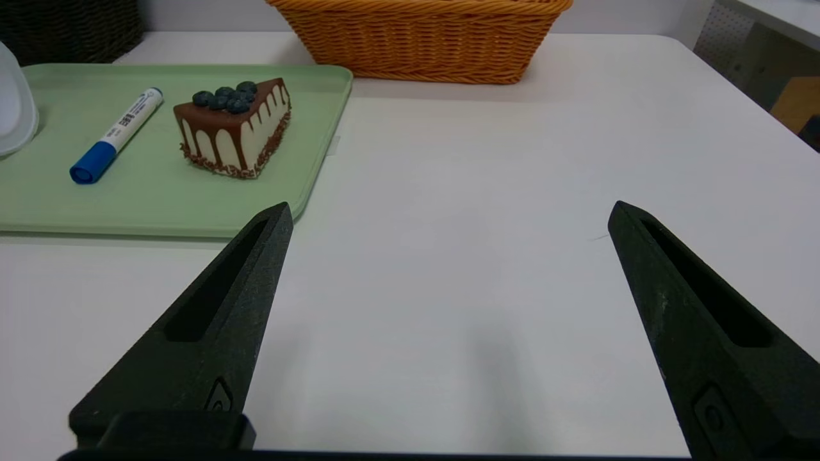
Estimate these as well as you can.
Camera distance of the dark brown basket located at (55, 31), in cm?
44.1 cm
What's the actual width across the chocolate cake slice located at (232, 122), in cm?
8.6 cm
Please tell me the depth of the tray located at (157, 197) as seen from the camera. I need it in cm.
30.0 cm
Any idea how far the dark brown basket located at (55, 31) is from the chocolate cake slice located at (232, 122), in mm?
331 mm
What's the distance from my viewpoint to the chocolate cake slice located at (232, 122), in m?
0.287 m
